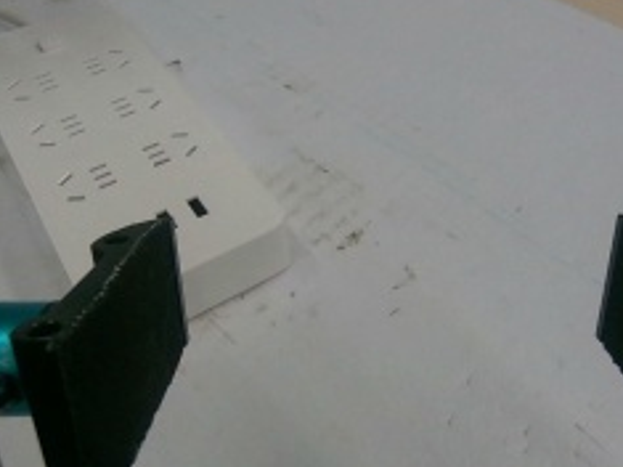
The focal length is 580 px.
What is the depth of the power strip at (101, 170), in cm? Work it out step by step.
Real size ≈ 8.4 cm
Endpoints: (36, 203), (204, 119)
Size in the image = √((204 − 36)² + (203 − 119)²) = 188 px
Depth = focal length × real size ÷ size in the image = 580 × 8.4 ÷ 188 = 25.9 cm
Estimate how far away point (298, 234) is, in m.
0.270
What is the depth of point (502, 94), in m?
0.336
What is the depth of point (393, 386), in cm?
22.3
